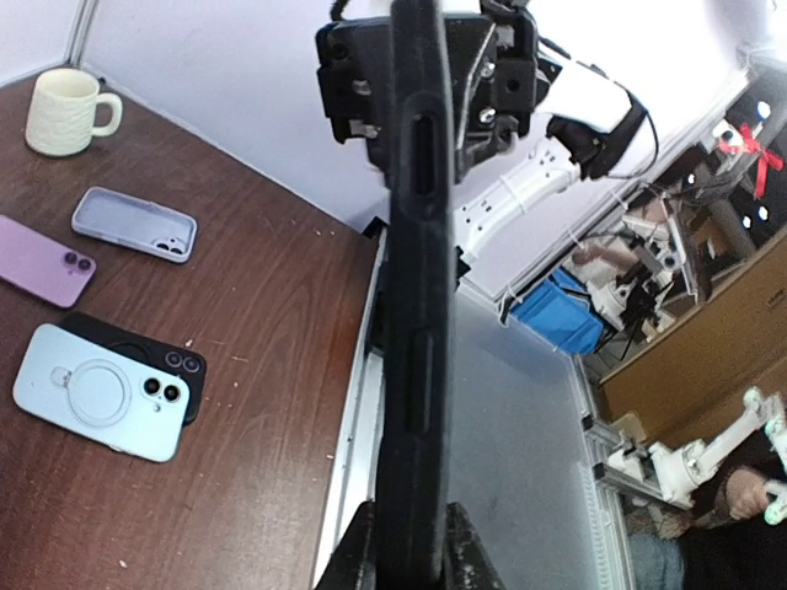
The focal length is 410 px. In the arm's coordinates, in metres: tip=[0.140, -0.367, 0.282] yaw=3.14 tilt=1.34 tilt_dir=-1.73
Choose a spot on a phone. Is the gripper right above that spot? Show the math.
Phone: pixel (103, 390)
Going straight down, the gripper lands: below the image
Gap right in the image ≈ -0.135 m
Gap up in the image ≈ 0.126 m
Image right, in the arm's axes = (cos(yaw), sin(yaw)) = (cos(3.14), sin(3.14)) = (-1.000, 0.002)
Image up, in the arm's axes = (-sin(yaw), cos(yaw)) = (-0.002, -1.000)
Move = gap right × image right + gap up × image up = -0.135 × (-1.000, 0.002) + 0.126 × (-0.002, -1.000) = (0.135, -0.126) m
Goal = tip + move = (0.140, -0.367) + (0.135, -0.126) = (0.275, -0.493) m
Distance to move = √(0.135² + (-0.126)²) = 0.185 m
Lined up (within 0.02 m)? 0.185 ≥ 0.02, so no
